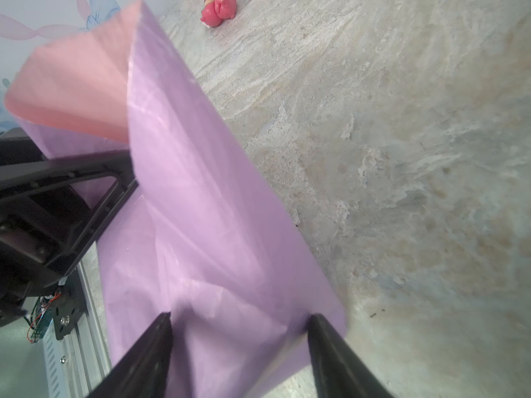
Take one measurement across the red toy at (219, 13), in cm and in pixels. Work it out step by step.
Actual span ≈ 5.1 cm
Opposite edges: (201, 13), (235, 13)
Span in the image = 235 - 201 = 34 px
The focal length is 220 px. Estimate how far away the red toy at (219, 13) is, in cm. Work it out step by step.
Depth = focal length * actual span / span in the image = 220 * 5.1 / 34 = 33.0 cm
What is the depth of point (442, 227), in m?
0.16
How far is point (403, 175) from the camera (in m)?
0.18
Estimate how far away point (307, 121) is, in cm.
23.6
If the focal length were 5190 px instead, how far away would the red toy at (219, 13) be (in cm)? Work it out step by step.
Depth = focal length * actual span / span in the image = 5190 * 5.1 / 34 = 778.5 cm
